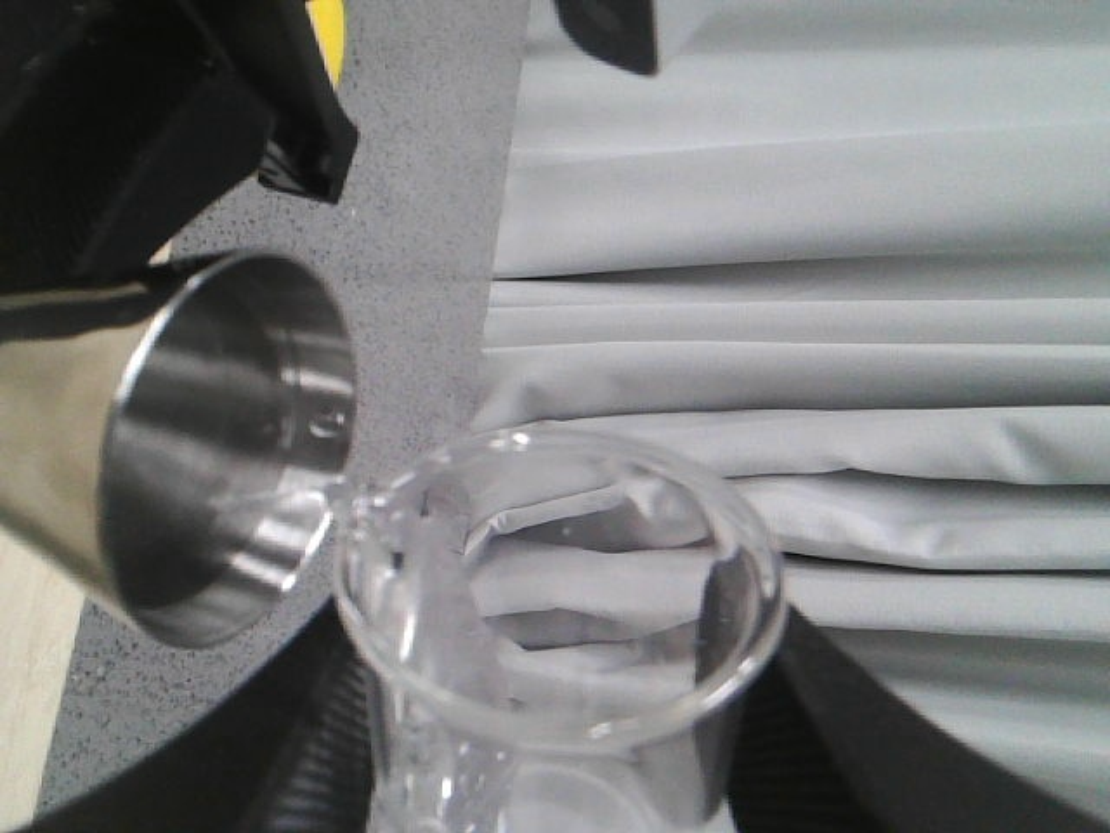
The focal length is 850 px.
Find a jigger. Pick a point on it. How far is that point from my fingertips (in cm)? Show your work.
Where the fingertips would meet: at (565, 629), depth: about 11.7 cm
Jigger: at (179, 398), depth: about 10.1 cm
Forward = object depth - fingertip depth = 10.1 - 11.7 = -1.6 cm
Right of the fingertips: about -4.6 cm
Down from the fingertips: about -3.2 cm
Total distance = sqrt(forward^2 + right^2 + down^2) = sqrt((-1.6)^2 + (-4.6)^2 + (-3.2)^2) = 5.8 cm
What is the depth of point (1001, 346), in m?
0.518
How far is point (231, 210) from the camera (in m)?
0.349
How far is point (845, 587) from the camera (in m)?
0.499
